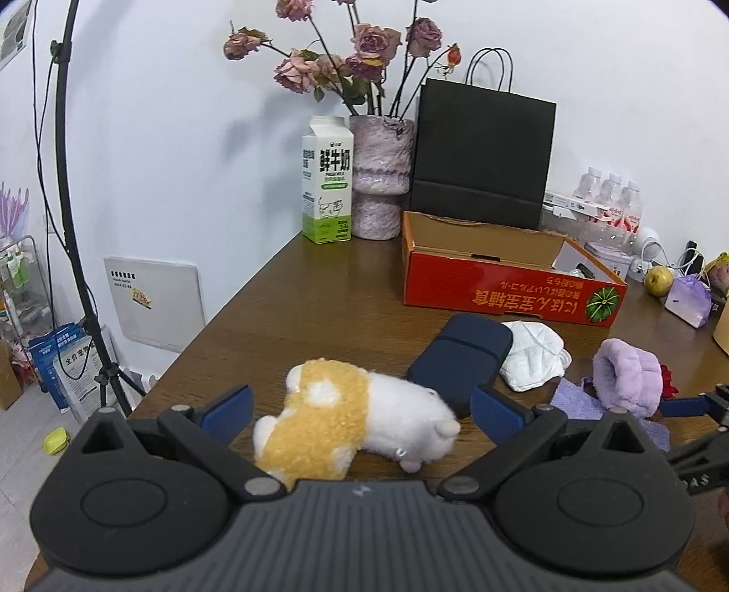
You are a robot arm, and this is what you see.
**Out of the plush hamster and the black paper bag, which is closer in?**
The plush hamster.

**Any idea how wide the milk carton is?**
9.0 centimetres.

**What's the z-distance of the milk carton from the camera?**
54.1 centimetres.

